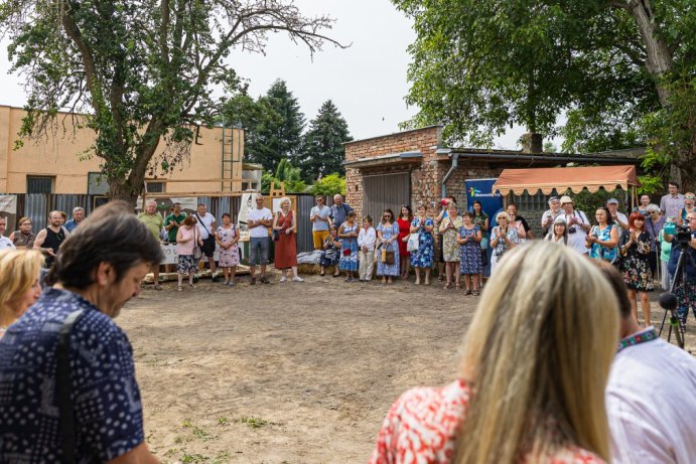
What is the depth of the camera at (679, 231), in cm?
737.5
